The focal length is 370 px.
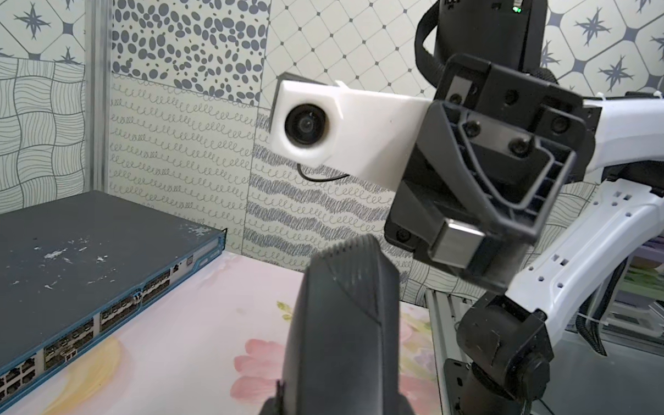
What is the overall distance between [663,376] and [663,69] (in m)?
0.477

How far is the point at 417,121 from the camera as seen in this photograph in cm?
20.0

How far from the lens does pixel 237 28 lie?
0.694 meters

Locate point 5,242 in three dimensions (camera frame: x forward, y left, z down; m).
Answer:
(0.517, 0.453, 0.046)

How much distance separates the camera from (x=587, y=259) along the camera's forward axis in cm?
38.6

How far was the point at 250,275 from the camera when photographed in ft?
2.175

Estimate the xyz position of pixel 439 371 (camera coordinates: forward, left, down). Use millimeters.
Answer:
(520, -152, 216)

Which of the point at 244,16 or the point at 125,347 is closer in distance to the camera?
the point at 125,347

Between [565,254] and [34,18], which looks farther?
[34,18]

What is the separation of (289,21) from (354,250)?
67.8 centimetres

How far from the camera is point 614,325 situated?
0.754m

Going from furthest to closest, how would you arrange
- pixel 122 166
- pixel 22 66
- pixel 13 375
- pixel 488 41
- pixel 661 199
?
pixel 122 166 > pixel 22 66 > pixel 661 199 > pixel 13 375 > pixel 488 41

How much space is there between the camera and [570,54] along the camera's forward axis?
0.611 metres

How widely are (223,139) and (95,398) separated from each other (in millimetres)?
491

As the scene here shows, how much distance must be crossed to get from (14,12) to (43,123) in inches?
6.82

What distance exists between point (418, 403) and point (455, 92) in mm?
395

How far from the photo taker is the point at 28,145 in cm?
66.4

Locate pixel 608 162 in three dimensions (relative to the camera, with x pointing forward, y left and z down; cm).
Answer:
(32.7, -24.7, -3.8)

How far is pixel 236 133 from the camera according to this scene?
0.747m

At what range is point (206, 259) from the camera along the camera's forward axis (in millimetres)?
662

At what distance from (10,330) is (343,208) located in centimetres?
51.8

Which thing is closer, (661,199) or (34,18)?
(661,199)

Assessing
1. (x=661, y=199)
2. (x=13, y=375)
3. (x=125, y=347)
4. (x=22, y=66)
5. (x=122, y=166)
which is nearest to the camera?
(x=13, y=375)
